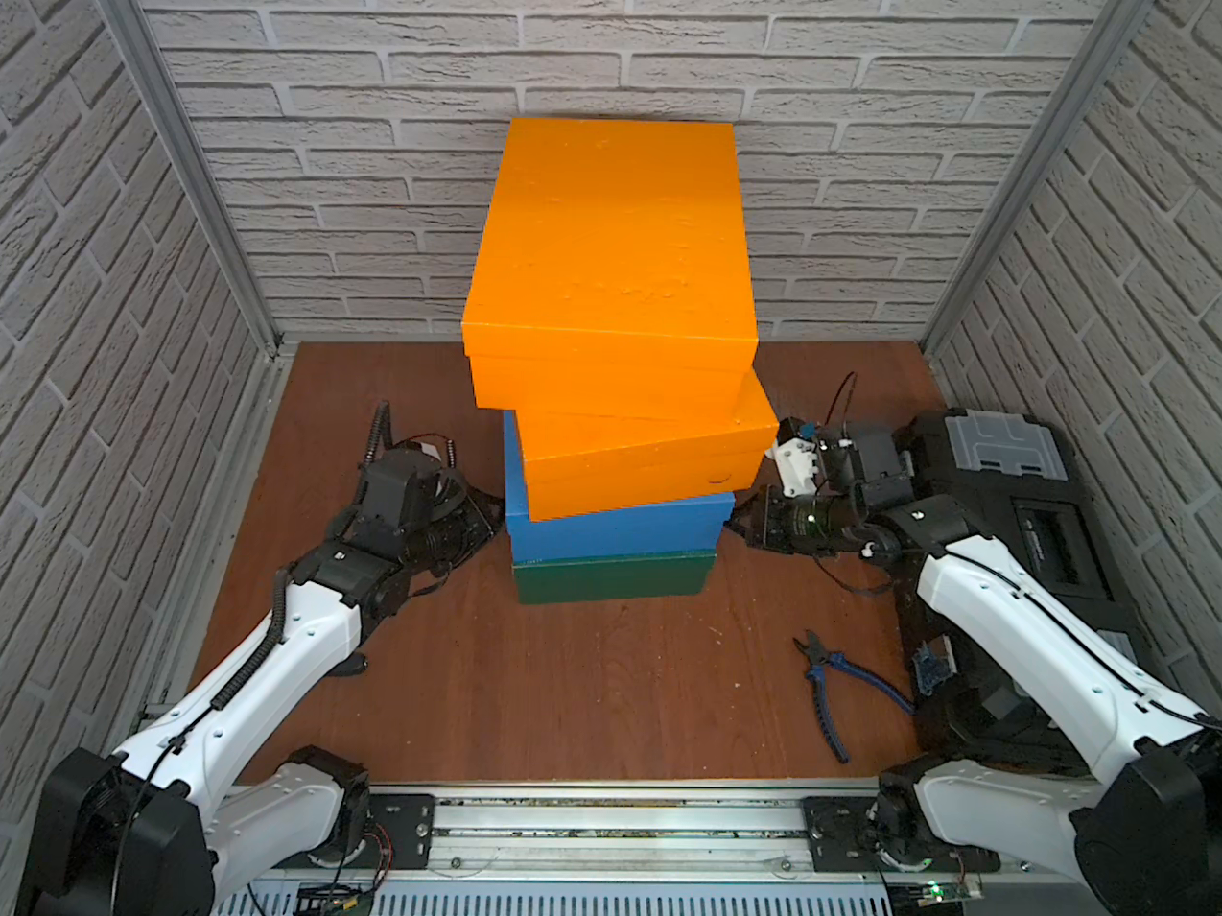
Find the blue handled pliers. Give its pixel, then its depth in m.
(819, 657), 0.872 m
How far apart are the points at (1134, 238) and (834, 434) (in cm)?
51.4
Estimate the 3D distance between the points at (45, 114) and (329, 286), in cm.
49.2
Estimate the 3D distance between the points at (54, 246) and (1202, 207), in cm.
121.7
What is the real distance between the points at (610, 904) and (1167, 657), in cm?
67.4
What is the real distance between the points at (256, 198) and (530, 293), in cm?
65.6
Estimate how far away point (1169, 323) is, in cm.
77.5
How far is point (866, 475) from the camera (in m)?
0.629
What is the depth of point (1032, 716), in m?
0.677
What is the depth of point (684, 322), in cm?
58.8
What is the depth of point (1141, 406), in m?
0.814
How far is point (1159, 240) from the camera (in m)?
0.791
